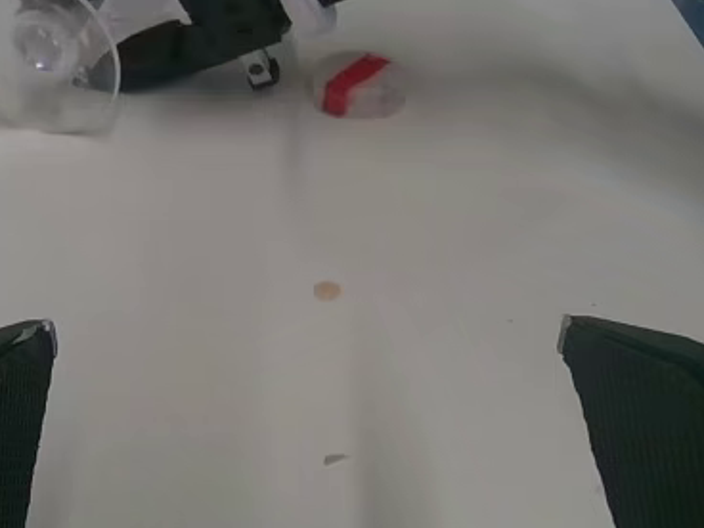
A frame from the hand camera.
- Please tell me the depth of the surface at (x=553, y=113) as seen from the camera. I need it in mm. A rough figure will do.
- about 343mm
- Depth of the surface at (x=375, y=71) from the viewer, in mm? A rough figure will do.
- about 333mm
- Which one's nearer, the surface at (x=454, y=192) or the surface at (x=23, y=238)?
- the surface at (x=23, y=238)
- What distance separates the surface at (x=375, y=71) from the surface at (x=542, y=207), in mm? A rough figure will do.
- about 95mm
